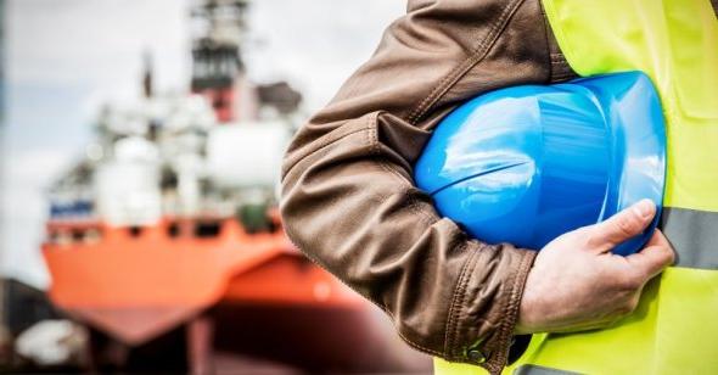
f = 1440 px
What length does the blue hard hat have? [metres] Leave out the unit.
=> 0.26
